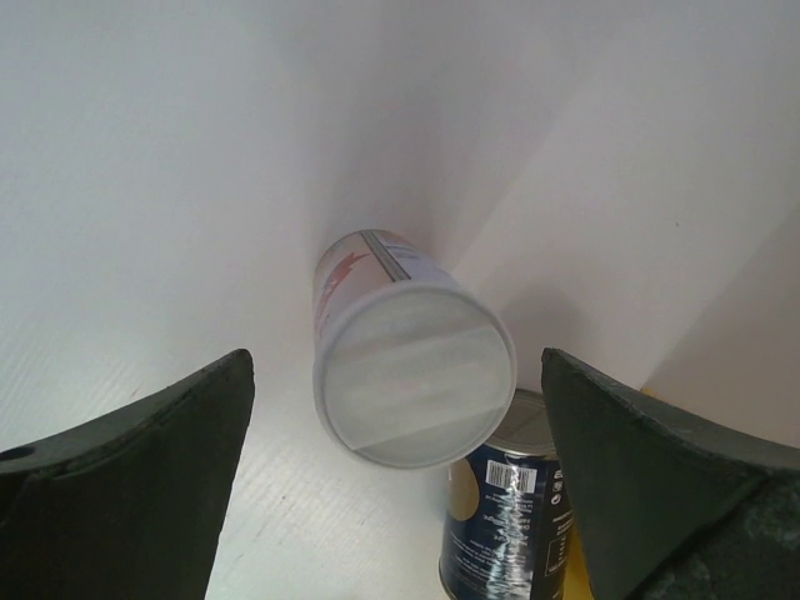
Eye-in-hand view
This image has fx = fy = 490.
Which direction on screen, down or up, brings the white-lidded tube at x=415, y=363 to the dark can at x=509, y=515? down
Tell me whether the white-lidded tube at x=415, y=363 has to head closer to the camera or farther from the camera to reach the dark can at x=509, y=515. farther
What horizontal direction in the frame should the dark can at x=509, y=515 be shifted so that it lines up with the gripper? left
